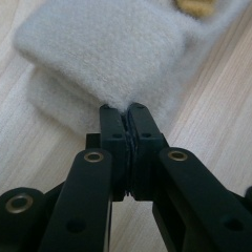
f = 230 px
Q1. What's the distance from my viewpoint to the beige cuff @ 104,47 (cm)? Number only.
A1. 11.5

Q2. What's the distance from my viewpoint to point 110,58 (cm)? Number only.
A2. 11.5

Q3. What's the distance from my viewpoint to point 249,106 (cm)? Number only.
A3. 15.2

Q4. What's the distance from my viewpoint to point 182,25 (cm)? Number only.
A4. 12.2

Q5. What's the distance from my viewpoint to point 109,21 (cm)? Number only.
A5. 11.7

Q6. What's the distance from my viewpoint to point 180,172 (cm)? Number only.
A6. 6.9

